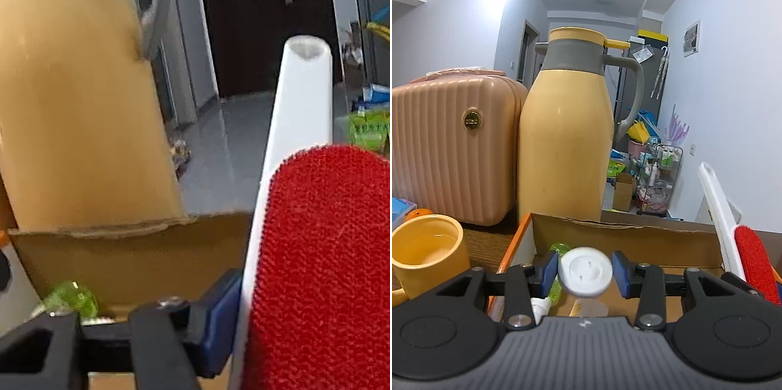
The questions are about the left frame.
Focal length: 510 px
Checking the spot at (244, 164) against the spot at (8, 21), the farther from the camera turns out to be the spot at (244, 164).
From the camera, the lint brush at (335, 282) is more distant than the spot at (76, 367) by 0.041 m.
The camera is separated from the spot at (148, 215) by 0.380 m.
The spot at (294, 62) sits 0.221 m from the camera.
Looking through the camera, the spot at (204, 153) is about 3.432 m away.
